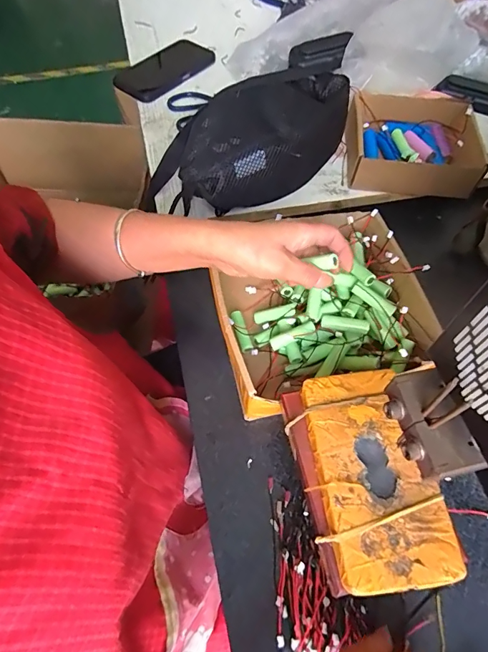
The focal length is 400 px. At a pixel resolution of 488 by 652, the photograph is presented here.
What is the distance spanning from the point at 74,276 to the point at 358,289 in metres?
0.294

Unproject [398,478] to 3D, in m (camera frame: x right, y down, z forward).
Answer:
(0.111, 0.109, 0.288)

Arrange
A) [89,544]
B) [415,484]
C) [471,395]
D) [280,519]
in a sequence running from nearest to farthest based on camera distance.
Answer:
[471,395]
[89,544]
[415,484]
[280,519]

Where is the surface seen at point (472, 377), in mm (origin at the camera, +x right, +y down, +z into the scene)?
(104, 24, 184)

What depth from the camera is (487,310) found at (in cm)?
16.7

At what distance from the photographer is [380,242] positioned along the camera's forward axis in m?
0.463

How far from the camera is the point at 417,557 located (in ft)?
0.870

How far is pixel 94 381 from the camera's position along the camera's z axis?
10.42 inches

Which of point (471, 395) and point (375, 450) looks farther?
point (375, 450)

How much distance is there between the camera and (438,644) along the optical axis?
1.053 feet

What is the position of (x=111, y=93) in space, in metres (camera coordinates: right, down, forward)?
(-0.732, -1.280, 2.218)

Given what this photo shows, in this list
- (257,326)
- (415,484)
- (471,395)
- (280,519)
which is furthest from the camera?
(257,326)

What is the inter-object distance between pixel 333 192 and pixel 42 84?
2287 millimetres

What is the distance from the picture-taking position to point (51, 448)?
0.734ft

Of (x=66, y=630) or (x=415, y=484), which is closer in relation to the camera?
(x=66, y=630)

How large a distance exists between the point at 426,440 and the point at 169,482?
247 mm

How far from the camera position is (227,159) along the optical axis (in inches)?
17.66

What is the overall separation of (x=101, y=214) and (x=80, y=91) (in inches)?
90.21

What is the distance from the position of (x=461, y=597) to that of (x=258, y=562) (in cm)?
17.2

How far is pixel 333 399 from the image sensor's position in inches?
12.55

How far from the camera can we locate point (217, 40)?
0.719m

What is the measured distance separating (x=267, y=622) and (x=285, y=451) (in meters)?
0.137

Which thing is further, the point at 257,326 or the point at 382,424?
the point at 257,326
